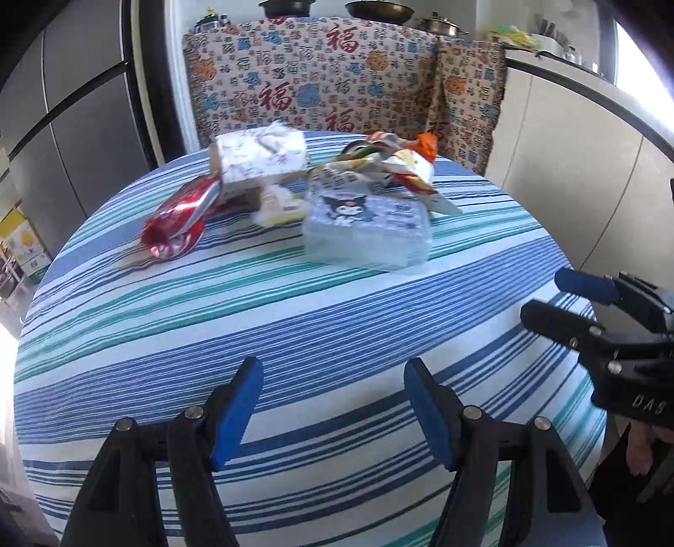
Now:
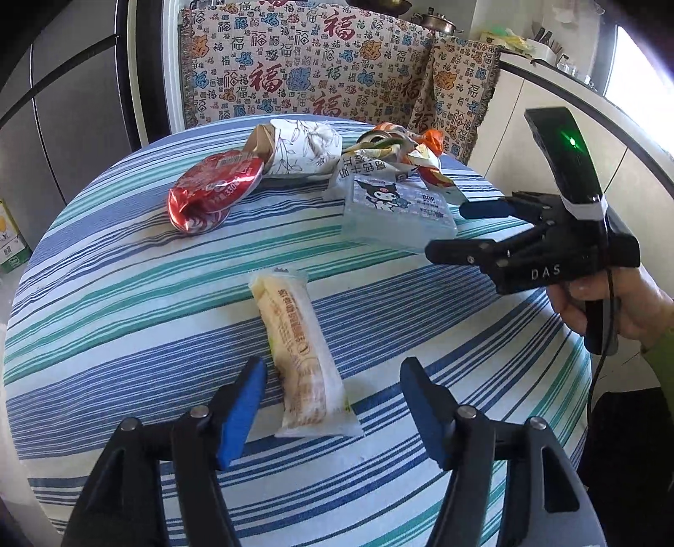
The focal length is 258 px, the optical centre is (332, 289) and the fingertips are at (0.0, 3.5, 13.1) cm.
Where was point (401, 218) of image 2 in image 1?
[362, 233]
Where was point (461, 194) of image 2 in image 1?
[447, 202]
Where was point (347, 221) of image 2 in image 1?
[307, 240]
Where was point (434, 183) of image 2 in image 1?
[417, 191]
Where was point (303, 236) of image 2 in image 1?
[268, 258]
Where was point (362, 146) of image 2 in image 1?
[339, 158]
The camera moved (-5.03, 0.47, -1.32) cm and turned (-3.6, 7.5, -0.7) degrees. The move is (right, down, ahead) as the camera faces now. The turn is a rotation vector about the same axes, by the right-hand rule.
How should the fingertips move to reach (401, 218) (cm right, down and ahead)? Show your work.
In image 1: (362, 233)
Lens distortion: small
Without the rotation = (362, 233) rotated by (3.6, -7.5, 0.7) degrees = (329, 216)
Disparity in x = 329 − 401 = -72 px
Pixels from centre = 329 − 332 = -3 px
Depth = (focal length × move right − pixels from centre × move ahead) ÷ disparity = (258 × (-5.03) − (-3) × (-1.32)) ÷ (-72) = (-1297.74 − 3.96) ÷ (-72) = -1301.7 ÷ (-72) = 18.1 cm
Right of the camera ≈ 5.1 cm
Down from the camera ≈ -5.3 cm
Offset = (right, down, depth) − fingertips = (5.1, -5.3, 18.1) − (0.0, 3.5, 13.1) = (5.1, -8.8, 5.0) cm
Between the fingers? no
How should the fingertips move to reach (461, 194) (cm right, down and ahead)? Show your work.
In image 1: (447, 202)
Lens distortion: too large to triangulate
Depth by eye ≈ 20.8 cm
Right of the camera ≈ 12.1 cm
Down from the camera ≈ -8.9 cm
Offset = (right, down, depth) − fingertips = (12.1, -8.9, 20.8) − (0.0, 3.5, 13.1) = (12.1, -12.4, 7.7) cm
Between the fingers? no
